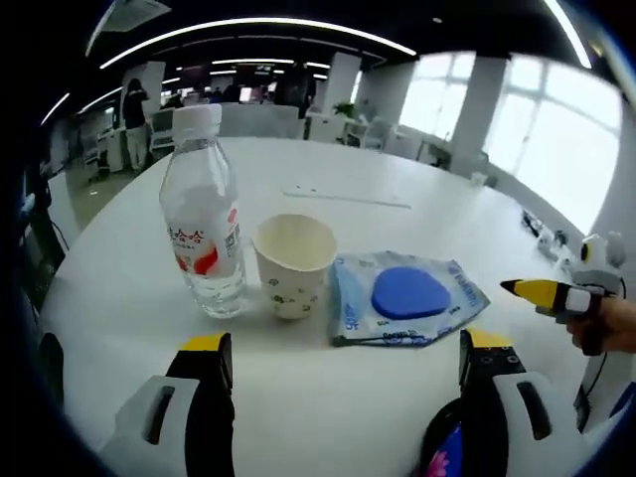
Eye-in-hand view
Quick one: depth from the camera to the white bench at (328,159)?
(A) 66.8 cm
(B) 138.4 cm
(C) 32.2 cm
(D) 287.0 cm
A
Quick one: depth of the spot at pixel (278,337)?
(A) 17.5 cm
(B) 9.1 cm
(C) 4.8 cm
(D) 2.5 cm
A
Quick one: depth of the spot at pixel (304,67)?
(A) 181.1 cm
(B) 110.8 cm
A
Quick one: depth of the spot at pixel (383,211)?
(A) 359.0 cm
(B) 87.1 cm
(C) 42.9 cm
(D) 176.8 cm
C
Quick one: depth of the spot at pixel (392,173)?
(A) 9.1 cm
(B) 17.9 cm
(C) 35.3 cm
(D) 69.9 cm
D
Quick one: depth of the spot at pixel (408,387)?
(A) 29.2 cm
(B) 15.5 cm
B
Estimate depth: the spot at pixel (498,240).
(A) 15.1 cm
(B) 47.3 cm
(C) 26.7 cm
B
